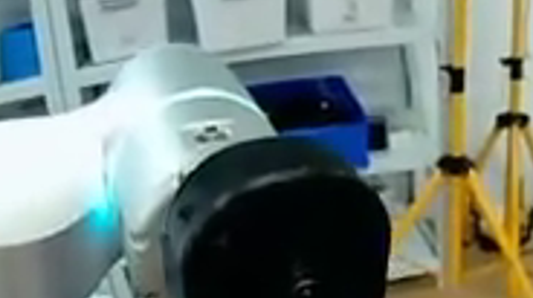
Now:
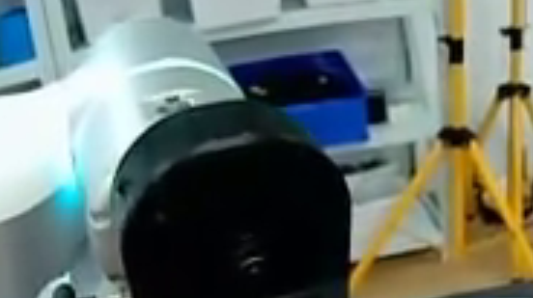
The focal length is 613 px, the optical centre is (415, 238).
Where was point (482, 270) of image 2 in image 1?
[478, 297]
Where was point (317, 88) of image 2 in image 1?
[318, 113]
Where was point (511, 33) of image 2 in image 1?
[511, 62]
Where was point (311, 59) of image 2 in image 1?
[313, 84]
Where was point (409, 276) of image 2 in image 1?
out of view
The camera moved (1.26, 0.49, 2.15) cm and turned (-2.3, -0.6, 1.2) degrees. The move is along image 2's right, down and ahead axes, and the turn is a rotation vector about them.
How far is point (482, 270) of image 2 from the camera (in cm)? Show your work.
In image 1: (478, 297)
Lens distortion: small
Without the rotation = (478, 297) rotated by (2.3, 0.6, -1.2) degrees = (485, 271)
Disparity in x = 485 - 482 = 3 px, too small to triangulate
Depth ~ 224.2 cm
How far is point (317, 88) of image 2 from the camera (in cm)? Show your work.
In image 1: (318, 113)
Lens distortion: small
Without the rotation = (318, 113) rotated by (2.3, 0.6, -1.2) degrees = (321, 89)
Disparity in x = 321 - 317 = 4 px, too small to triangulate
Depth ~ 199.8 cm
